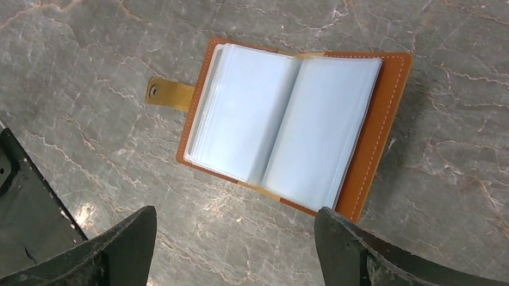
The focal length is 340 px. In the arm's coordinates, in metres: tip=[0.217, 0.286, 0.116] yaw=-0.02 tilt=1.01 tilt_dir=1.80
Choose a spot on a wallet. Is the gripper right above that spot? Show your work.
Wallet: at (293, 127)
Where the gripper would land: (287, 208)
Error right in the picture ≈ 0.010 m
Error up in the picture ≈ 0.055 m
Picture right, in the arm's axes = (cos(yaw), sin(yaw)) = (cos(-0.02), sin(-0.02)) = (1.000, -0.020)
Picture up, in the arm's axes = (-sin(yaw), cos(yaw)) = (0.020, 1.000)
Move = error right * picture right + error up * picture up = 0.010 * (1.000, -0.020) + 0.055 * (0.020, 1.000) = (0.011, 0.055) m
Target = tip + move = (0.217, 0.286) + (0.011, 0.055) = (0.228, 0.341) m
Length of the move = sqrt(0.011^2 + 0.055^2) = 0.056 m
Lined up (within 0.02 m)? 0.056 >= 0.02, so no
